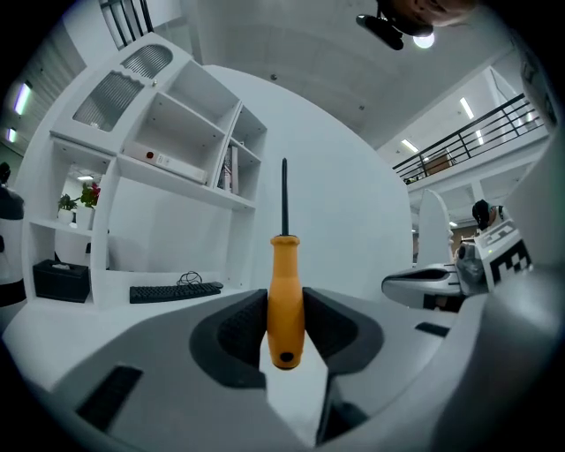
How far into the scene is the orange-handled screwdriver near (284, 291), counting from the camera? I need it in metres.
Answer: 0.087 m
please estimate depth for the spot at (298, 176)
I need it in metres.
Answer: 1.124 m
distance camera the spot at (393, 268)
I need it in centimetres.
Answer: 135.9 cm
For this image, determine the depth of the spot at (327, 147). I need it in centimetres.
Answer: 126.3 cm
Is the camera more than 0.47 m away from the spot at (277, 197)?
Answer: yes
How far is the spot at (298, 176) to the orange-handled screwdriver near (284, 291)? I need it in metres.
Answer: 1.157 m
